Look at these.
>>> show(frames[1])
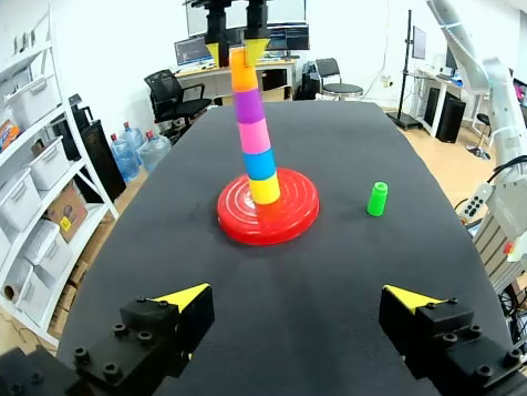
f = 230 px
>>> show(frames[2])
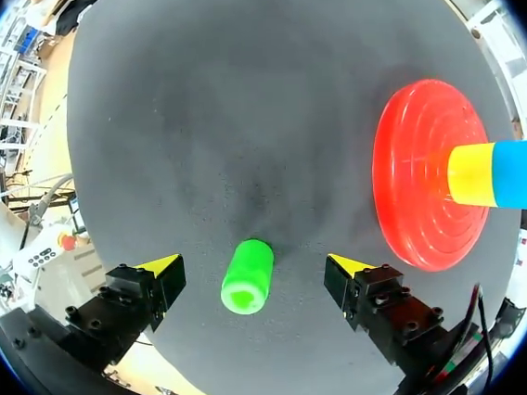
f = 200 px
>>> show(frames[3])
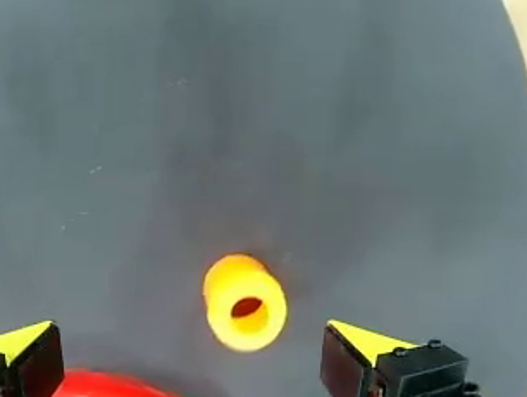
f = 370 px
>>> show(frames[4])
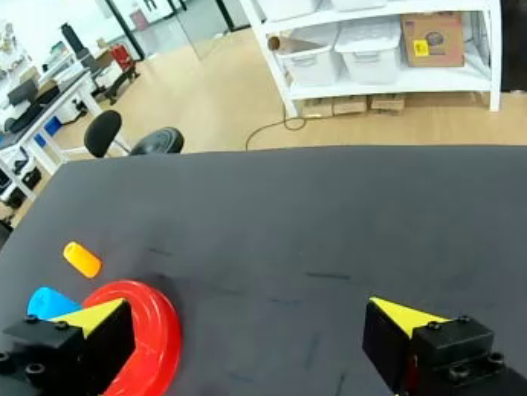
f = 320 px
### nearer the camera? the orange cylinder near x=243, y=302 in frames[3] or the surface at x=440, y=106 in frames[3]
the orange cylinder near x=243, y=302 in frames[3]

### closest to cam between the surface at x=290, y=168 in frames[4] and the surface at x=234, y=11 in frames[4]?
the surface at x=290, y=168 in frames[4]

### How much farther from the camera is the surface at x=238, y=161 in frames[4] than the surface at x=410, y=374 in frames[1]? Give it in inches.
12.1 in

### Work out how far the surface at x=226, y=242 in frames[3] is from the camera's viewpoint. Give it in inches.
6.7 in

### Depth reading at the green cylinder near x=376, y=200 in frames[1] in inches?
13.3 in

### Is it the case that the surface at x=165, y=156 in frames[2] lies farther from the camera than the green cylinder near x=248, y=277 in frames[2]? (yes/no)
yes

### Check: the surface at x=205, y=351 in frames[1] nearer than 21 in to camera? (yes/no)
yes

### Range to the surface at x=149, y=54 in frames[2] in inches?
5.0 in

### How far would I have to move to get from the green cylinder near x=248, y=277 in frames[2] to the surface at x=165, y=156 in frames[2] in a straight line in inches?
4.1 in

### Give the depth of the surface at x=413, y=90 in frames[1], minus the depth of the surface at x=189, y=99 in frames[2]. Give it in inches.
95.2 in

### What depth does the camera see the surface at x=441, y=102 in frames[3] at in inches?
7.5 in

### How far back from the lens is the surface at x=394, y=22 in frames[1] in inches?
87.4 in

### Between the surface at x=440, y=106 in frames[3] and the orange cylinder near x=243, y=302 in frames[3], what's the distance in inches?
6.2 in

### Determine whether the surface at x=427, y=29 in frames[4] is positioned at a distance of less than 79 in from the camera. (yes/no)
yes

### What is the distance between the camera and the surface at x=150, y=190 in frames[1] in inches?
19.5 in

